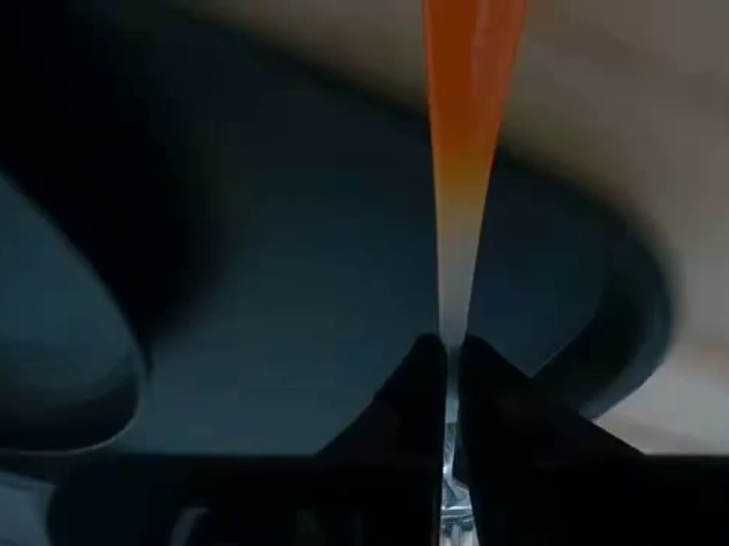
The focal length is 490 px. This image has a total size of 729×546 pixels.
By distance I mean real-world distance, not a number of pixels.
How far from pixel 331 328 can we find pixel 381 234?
2.14 inches

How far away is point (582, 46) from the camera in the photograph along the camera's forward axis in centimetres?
11.7

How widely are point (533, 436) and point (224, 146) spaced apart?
0.429 ft

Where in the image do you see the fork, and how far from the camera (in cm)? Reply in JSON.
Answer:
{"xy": [467, 152], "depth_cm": 8.5}

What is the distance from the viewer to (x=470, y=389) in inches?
3.16

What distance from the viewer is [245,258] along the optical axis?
0.613 ft

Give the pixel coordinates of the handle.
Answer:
[474,91]

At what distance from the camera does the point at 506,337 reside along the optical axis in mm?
186

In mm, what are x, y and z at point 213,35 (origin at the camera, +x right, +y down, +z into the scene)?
(-40, -63, 134)

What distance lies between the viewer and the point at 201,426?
280 millimetres

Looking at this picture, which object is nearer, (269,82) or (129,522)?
(129,522)

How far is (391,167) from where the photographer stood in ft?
0.490

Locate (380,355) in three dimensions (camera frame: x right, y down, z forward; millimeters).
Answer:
(7, 35, 209)

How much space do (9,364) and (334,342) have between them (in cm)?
17.7

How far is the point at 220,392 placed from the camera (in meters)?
0.252

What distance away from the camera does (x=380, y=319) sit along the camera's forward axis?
0.194 m

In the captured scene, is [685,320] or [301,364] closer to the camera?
[685,320]

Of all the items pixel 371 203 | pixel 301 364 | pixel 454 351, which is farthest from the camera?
pixel 301 364

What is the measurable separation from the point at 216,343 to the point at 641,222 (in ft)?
0.583
